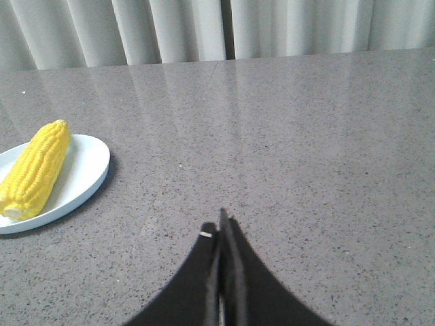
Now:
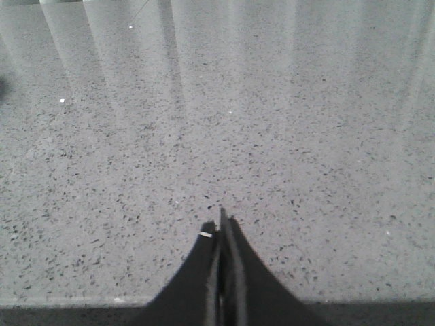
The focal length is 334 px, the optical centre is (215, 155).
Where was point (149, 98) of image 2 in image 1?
[223, 182]
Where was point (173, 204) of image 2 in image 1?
hidden
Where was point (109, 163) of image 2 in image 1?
hidden
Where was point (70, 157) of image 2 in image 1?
[171, 237]
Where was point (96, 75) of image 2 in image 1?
[181, 154]
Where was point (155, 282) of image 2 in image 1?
out of view
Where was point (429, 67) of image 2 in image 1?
out of view
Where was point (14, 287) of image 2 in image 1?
out of view
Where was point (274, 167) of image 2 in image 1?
[320, 262]
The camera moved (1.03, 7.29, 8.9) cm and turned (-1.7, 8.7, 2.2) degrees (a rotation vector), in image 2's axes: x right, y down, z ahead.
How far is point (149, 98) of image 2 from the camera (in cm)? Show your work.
Match in image 1: (223, 182)
Lens distortion: small
With the camera's turn undone = (223, 182) rotated by (1.7, -8.7, -2.2) degrees = (173, 173)
Shift in y = 173 - 98 = 75 px
Pixels from centre = 173 - 155 = 18 px
Depth = (focal length * move down - pixels from centre * move ahead) / shift = (334 * 7.29 - 18 * 8.9) / 75 = (2434.86 - 160.2) / 75 = 2274.66 / 75 = 30.3 cm
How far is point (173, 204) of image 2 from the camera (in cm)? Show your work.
Match in image 1: hidden, so can't triangulate
Estimated depth ≈ 19.1 cm
